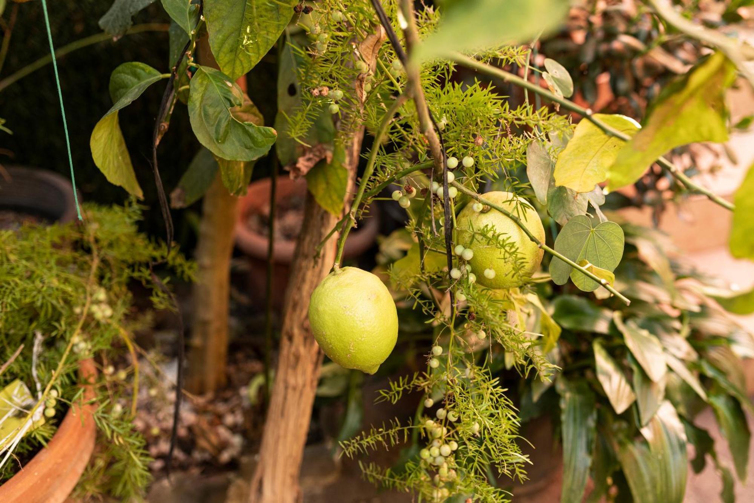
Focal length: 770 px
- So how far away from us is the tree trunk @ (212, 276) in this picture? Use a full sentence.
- Relative to the camera, the tree trunk @ (212, 276) sits at a depth of 1.247 metres.
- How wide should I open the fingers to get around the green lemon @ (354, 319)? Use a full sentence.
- Side to side, the width of the green lemon @ (354, 319) is about 0.062 metres.
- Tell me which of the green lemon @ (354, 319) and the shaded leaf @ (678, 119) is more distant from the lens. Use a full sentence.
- Out of the green lemon @ (354, 319) and the shaded leaf @ (678, 119), the one further from the camera is the green lemon.
